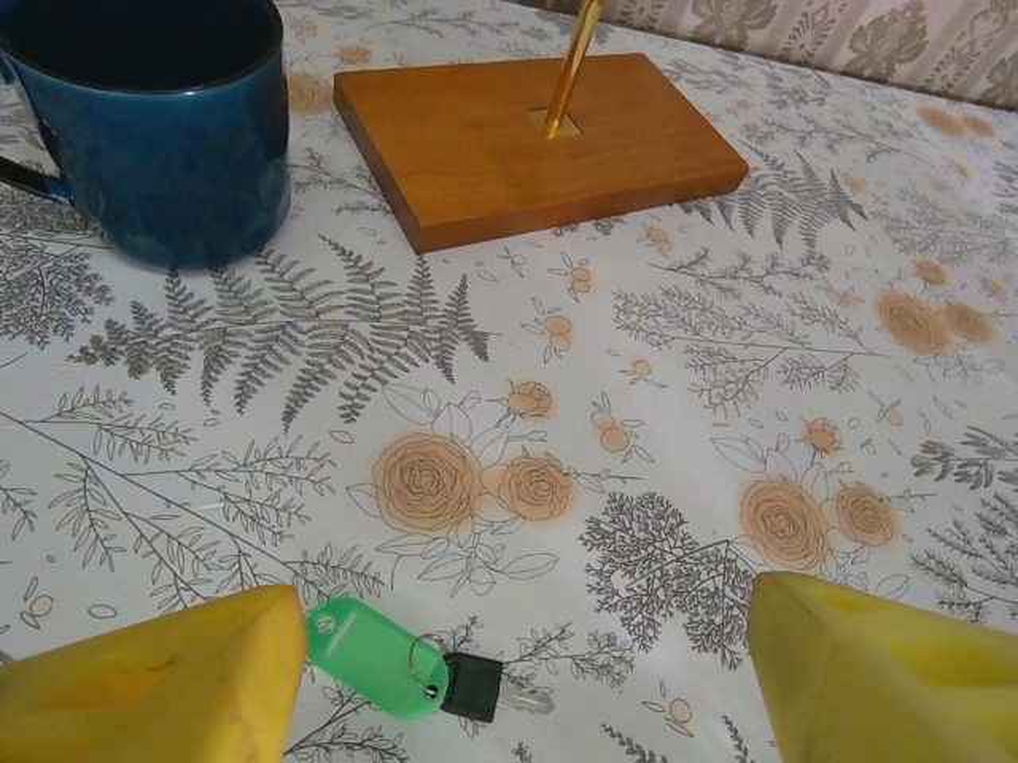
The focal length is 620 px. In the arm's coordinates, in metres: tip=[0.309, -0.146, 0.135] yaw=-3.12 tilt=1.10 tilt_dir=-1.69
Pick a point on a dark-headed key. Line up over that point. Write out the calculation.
Dark-headed key: pixel (476, 687)
Where the gripper would land: (429, 720)
Gap right in the picture: about 0.014 m
Gap up in the picture: about 0.010 m
Picture right, in the arm's axes = (cos(yaw), sin(yaw)) = (cos(-3.12), sin(-3.12)) = (-1.000, -0.022)
Picture up, in the arm's axes = (-sin(yaw), cos(yaw)) = (0.022, -1.000)
Move = gap right * picture right + gap up * picture up = 0.014 * (-1.000, -0.022) + 0.010 * (0.022, -1.000) = (-0.014, -0.010) m
New position = tip + move = (0.309, -0.146) + (-0.014, -0.010) = (0.295, -0.156) m
Length of the move = sqrt((-0.014)^2 + (-0.010)^2) = 0.017 m
Already lined up (within 0.02 m)? 0.017 < 0.02, so yes
